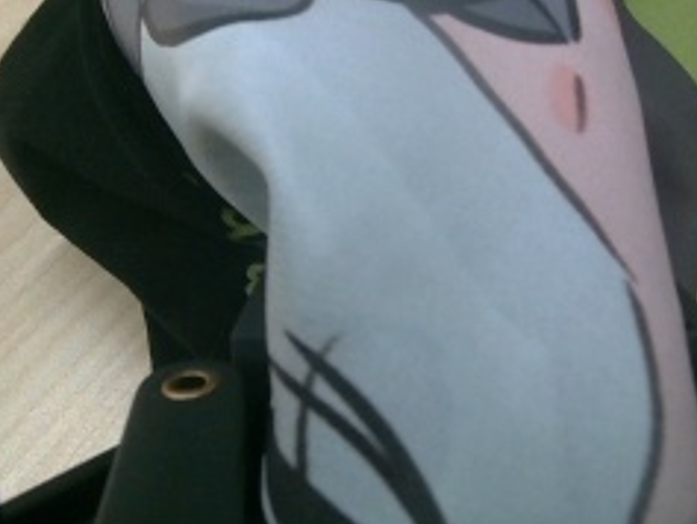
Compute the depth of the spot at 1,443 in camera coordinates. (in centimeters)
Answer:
14.3 centimeters.
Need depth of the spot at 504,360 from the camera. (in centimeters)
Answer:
6.0 centimeters.
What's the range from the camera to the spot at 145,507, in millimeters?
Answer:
58 millimeters.
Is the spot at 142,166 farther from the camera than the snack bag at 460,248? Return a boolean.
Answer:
True
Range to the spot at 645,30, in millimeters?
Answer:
109 millimeters.
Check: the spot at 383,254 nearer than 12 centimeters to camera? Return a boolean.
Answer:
True
